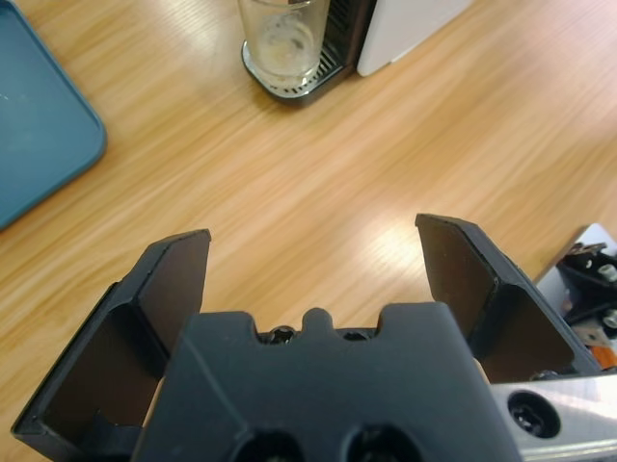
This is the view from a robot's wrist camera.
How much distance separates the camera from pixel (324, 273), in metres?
0.272

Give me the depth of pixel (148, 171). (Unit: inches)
10.7

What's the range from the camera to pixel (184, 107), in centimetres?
28.3

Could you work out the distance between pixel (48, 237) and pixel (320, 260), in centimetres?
24.7

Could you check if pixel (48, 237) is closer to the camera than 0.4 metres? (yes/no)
yes

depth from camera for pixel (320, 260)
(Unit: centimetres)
27.3

